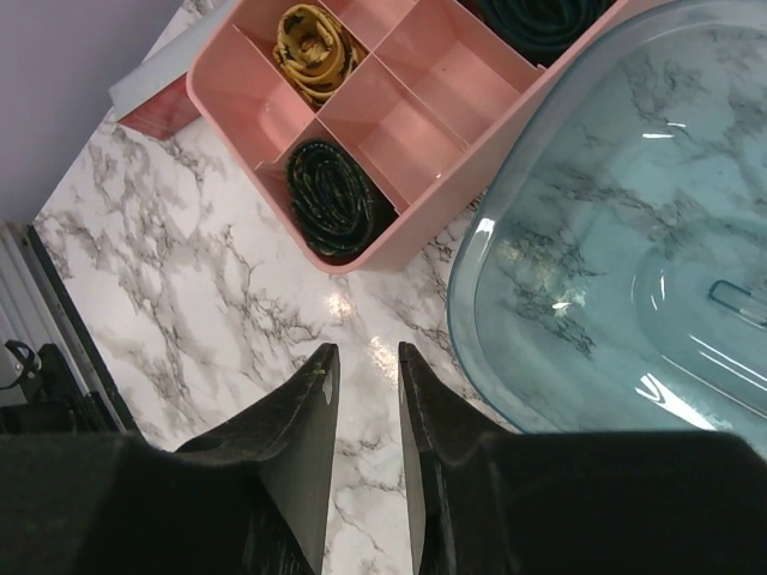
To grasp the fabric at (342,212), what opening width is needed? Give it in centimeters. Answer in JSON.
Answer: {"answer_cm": 5.7}
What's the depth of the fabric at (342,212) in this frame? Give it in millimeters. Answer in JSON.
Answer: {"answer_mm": 343}
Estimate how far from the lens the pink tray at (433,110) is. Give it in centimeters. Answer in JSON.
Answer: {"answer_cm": 37.4}
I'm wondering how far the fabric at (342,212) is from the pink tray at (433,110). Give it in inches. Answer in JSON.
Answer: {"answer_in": 4.5}
